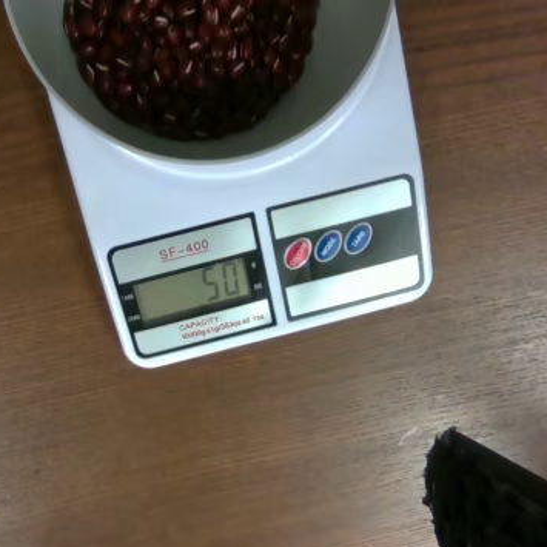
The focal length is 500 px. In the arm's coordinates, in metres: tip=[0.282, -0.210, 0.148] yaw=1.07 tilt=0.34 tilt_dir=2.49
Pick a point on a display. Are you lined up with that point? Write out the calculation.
Display: at (213, 284)
Where the gripper would land: (184, 314)
Gap right in the image ≈ 0.014 m
Gap up in the image ≈ 0.014 m
Image right, in the arm's axes = (cos(yaw), sin(yaw)) = (cos(1.07), sin(1.07)) = (0.480, 0.877)
Image up, in the arm's axes = (-sin(yaw), cos(yaw)) = (-0.877, 0.480)
Move = gap right × image right + gap up × image up = 0.014 × (0.480, 0.877) + 0.014 × (-0.877, 0.480) = (-0.006, 0.019) m
New position = tip + move = (0.282, -0.210) + (-0.006, 0.019) = (0.276, -0.191) m
Length of the move = √((-0.006)² + 0.019²) = 0.01992 m
Lined up (within 0.02 m)? 0.01992 < 0.02, so yes
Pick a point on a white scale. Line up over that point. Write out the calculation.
White scale: at (268, 248)
Where the gripper would land: (184, 314)
Gap right in the image ≈ 0.039 m
Gap up in the image ≈ 0.031 m
Image right, in the arm's axes = (cos(yaw), sin(yaw)) = (cos(1.07), sin(1.07)) = (0.480, 0.877)
Image up, in the arm's axes = (-sin(yaw), cos(yaw)) = (-0.877, 0.480)
Move = gap right × image right + gap up × image up = 0.039 × (0.480, 0.877) + 0.031 × (-0.877, 0.480) = (-0.008, 0.049) m
New position = tip + move = (0.282, -0.210) + (-0.008, 0.049) = (0.274, -0.161) m
Length of the move = √((-0.008)² + 0.049²) = 0.050 m
Lined up before the move (within 0.02 m)? 0.050 ≥ 0.02, so no
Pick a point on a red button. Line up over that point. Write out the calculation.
Red button: at (299, 248)
Where the gripper would land: (184, 314)
Gap right in the image ≈ 0.053 m
Gap up in the image ≈ 0.031 m
Image right, in the arm's axes = (cos(yaw), sin(yaw)) = (cos(1.07), sin(1.07)) = (0.480, 0.877)
Image up, in the arm's axes = (-sin(yaw), cos(yaw)) = (-0.877, 0.480)
Move = gap right × image right + gap up × image up = 0.053 × (0.480, 0.877) + 0.031 × (-0.877, 0.480) = (-0.002, 0.061) m
New position = tip + move = (0.282, -0.210) + (-0.002, 0.061) = (0.280, -0.149) m
Length of the move = √((-0.002)² + 0.061²) = 0.061 m
Lined up before the move (within 0.02 m)? 0.061 ≥ 0.02, so no
